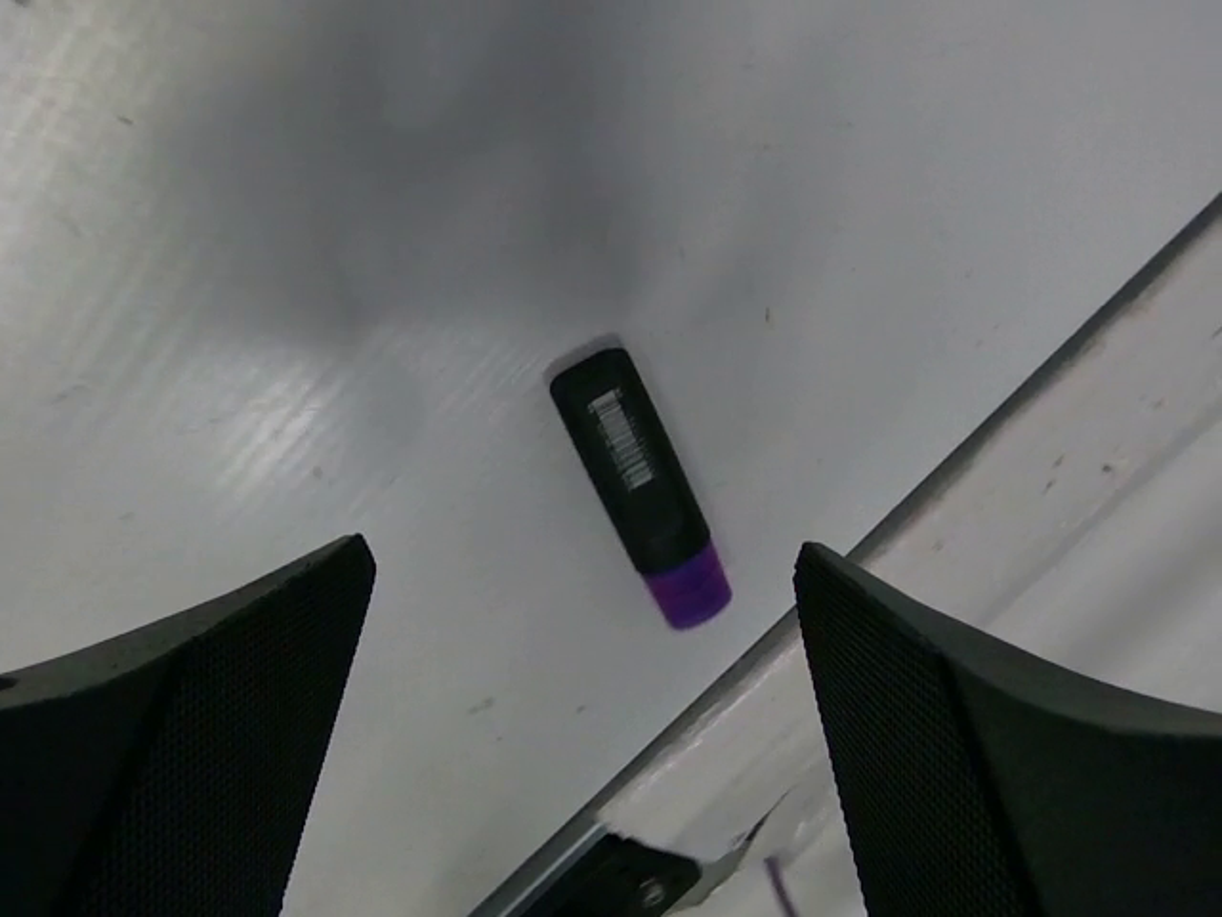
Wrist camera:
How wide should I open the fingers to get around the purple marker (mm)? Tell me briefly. Something like 25 mm.
